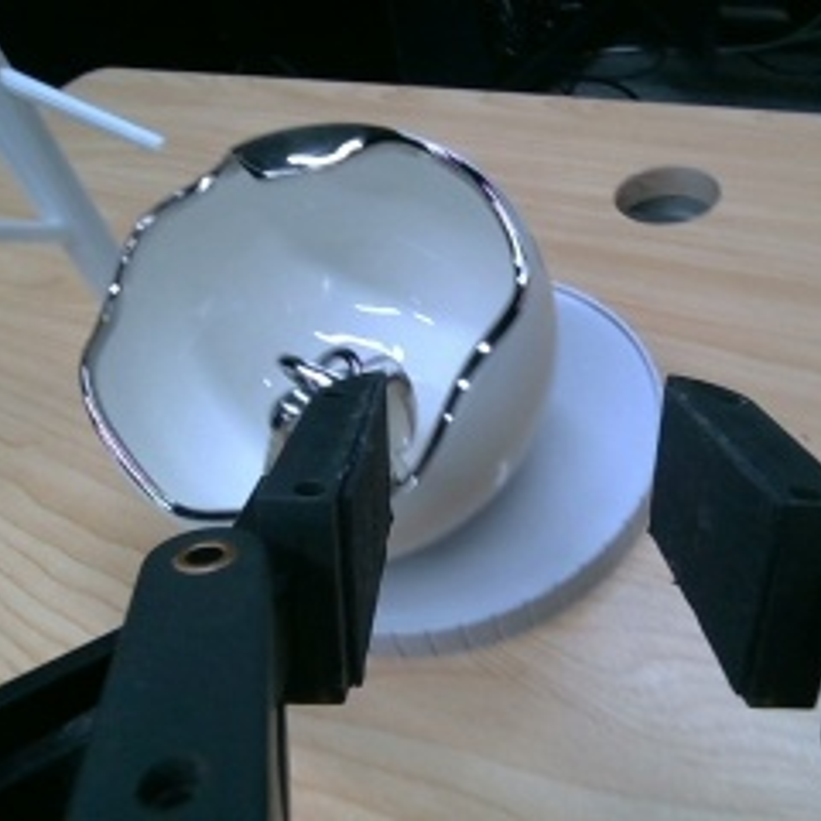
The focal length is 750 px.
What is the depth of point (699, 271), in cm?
31.8
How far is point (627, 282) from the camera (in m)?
0.323
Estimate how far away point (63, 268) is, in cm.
43.0
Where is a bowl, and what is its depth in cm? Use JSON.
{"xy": [336, 265], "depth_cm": 26.5}
